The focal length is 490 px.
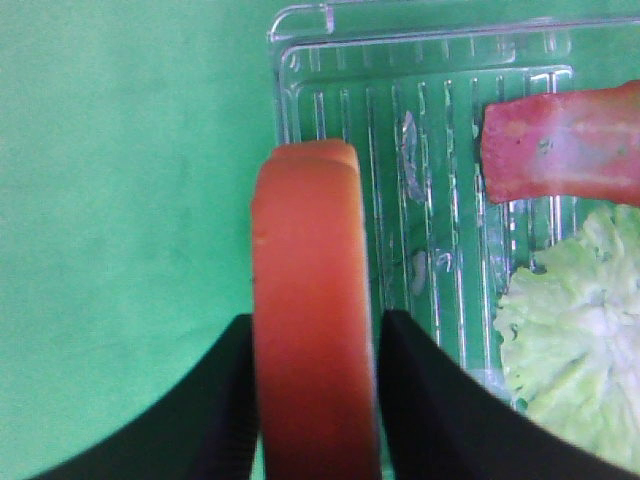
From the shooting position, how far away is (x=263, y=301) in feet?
0.275

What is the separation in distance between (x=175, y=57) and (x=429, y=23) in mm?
106

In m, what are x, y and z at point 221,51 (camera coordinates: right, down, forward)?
(-0.040, -0.068, 0.203)

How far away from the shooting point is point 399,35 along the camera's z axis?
20.6 centimetres

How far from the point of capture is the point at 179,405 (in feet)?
0.259

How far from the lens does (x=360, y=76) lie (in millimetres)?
207

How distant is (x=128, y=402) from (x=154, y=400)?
157mm

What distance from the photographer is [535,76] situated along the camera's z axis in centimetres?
21.0

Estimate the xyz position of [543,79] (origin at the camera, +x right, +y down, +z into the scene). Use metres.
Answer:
(0.095, -0.059, 0.210)

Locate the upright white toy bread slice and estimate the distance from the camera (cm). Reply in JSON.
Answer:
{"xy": [305, 219], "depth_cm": 8.7}

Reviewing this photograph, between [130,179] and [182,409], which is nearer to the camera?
[182,409]

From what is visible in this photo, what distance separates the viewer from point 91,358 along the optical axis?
214 mm

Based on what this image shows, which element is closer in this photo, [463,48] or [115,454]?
[115,454]

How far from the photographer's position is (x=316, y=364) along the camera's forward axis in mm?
83

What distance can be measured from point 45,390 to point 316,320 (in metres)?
0.184

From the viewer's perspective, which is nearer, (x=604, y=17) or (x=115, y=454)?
(x=115, y=454)

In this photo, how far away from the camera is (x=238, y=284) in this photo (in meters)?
0.214

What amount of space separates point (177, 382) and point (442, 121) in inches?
6.41
